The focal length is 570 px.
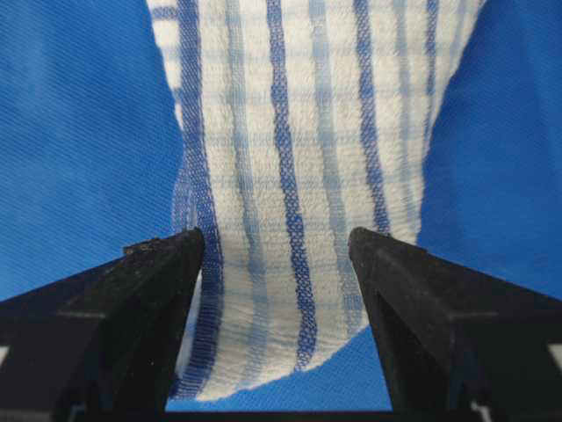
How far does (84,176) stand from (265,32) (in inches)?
3.31

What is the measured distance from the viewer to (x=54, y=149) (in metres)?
0.204

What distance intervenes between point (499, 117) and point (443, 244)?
0.167ft

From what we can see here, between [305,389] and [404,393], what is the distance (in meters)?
0.090

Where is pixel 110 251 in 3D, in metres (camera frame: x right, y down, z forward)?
(-0.060, 0.011, 0.206)

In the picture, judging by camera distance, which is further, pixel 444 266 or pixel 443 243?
pixel 443 243

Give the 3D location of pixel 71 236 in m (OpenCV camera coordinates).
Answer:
(-0.074, 0.006, 0.205)

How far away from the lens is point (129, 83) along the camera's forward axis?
0.669 ft

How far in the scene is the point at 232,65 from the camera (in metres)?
0.170

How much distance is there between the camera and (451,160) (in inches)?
8.21

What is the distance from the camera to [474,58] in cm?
20.8

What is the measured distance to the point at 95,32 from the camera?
0.202 m

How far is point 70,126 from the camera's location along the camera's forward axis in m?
0.204

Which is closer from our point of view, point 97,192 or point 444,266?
point 444,266

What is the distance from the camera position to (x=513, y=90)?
208mm

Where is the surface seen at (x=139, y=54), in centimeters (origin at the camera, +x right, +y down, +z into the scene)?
(-4.9, -5.9, 20.3)

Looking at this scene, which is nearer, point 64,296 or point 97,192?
point 64,296

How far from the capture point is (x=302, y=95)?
6.75 inches

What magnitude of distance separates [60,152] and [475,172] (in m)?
0.150

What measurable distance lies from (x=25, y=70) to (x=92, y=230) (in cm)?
6.1
